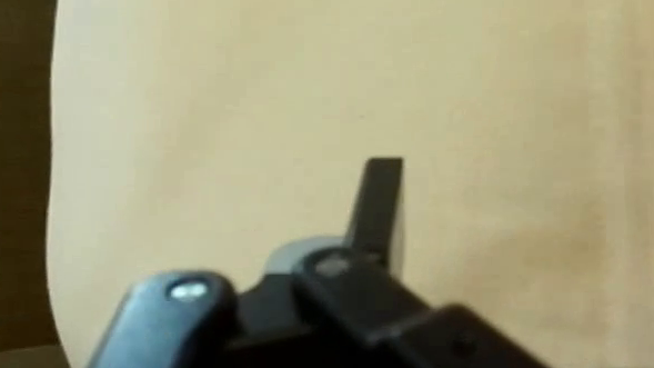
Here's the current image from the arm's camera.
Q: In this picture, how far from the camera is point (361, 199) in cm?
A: about 14.1 centimeters
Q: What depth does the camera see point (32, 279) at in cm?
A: about 88.1 centimeters
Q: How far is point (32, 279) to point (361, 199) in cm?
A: about 80.2 centimeters
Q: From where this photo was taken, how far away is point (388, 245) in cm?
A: about 12.9 centimeters
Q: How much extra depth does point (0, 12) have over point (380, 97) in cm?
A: about 58.9 centimeters
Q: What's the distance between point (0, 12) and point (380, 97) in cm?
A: about 69.2 centimeters
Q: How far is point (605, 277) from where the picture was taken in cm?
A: about 21.0 centimeters
